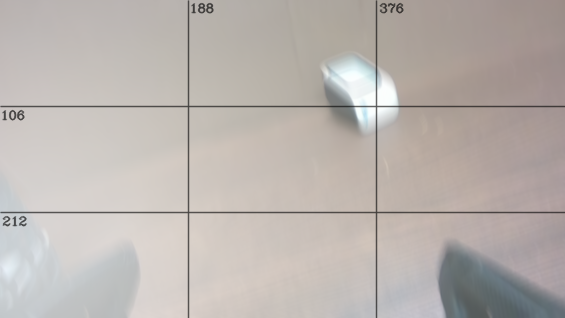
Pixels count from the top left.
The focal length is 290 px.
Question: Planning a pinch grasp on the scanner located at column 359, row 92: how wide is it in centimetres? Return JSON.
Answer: {"result_cm": 11}

